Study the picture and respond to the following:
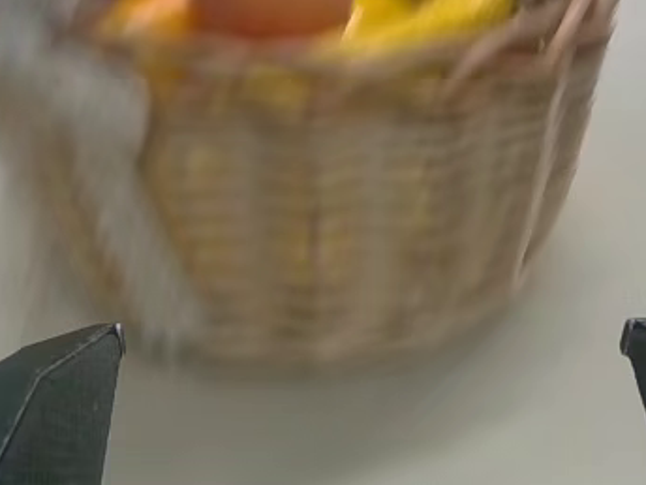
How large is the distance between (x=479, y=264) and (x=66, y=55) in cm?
13.0

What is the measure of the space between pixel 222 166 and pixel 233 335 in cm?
6.1

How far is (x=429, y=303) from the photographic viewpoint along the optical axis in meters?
0.224

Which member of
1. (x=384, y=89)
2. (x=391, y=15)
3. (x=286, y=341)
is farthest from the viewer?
(x=391, y=15)

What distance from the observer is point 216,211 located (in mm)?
193

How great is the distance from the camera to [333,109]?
0.578 feet

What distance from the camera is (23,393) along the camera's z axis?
2.74 inches

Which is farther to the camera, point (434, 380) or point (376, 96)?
point (434, 380)

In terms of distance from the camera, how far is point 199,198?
191 mm

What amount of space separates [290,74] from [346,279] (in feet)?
0.202

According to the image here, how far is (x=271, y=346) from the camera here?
8.84 inches

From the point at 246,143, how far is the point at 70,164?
0.169 ft

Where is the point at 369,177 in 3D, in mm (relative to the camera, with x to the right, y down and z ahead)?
(11, -16, 188)

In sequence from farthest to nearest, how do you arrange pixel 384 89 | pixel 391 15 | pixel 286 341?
pixel 391 15 → pixel 286 341 → pixel 384 89

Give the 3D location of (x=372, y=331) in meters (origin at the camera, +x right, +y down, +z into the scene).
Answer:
(0.015, 0.027, 0.222)

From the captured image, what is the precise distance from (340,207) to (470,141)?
1.46 inches

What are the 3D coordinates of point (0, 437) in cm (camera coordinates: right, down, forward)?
(-2.9, 1.7, 6.4)

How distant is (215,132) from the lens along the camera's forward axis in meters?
0.179

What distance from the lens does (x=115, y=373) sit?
9.6cm

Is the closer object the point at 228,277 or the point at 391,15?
the point at 228,277

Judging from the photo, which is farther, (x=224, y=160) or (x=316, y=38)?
(x=316, y=38)

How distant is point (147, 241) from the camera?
0.204m

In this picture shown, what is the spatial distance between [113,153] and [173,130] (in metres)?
0.018
